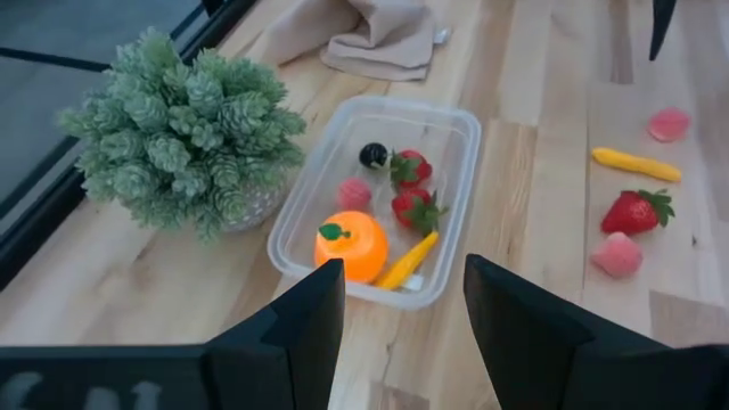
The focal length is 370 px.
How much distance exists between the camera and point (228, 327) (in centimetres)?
27.5

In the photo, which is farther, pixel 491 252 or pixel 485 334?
pixel 491 252

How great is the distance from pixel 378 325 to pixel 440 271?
0.07 meters

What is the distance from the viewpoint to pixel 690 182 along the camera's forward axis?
306 millimetres

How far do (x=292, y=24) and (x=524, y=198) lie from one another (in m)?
0.31

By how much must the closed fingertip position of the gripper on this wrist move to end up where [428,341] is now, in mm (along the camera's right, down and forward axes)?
(32, 73, 147)

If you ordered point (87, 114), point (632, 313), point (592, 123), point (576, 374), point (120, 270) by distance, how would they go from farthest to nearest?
1. point (592, 123)
2. point (120, 270)
3. point (632, 313)
4. point (87, 114)
5. point (576, 374)

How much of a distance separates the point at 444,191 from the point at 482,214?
38 millimetres

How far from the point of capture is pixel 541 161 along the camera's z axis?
0.33 metres

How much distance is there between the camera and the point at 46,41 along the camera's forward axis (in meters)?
2.28

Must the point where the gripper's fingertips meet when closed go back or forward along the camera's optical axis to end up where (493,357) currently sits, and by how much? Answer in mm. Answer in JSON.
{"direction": "back", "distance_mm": 24}

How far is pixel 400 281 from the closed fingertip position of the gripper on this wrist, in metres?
0.17

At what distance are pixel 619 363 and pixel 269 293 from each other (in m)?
0.27

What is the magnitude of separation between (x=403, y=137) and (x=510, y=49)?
0.18m

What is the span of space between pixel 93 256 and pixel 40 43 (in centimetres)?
285.6

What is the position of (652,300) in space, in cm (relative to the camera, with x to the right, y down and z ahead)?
(20.0, 6.4, 25.8)

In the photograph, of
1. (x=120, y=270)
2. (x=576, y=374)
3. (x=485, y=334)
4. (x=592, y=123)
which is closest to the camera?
(x=576, y=374)

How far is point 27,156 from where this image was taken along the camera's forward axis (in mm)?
1715

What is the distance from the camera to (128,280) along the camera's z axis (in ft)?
0.99

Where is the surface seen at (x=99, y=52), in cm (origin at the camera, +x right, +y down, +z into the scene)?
(-158.6, -92.2, 215.7)

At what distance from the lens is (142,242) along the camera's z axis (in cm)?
32.3

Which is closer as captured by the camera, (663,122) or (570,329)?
(570,329)

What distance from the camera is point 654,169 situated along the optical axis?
0.31 meters

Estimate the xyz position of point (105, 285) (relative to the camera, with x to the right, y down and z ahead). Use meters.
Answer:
(-0.218, 0.063, 0.303)

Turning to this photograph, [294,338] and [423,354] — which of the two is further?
[423,354]

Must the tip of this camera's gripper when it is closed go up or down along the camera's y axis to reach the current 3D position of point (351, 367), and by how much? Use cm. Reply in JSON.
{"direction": "down", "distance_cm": 8.9}

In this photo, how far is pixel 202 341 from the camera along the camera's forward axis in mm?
271
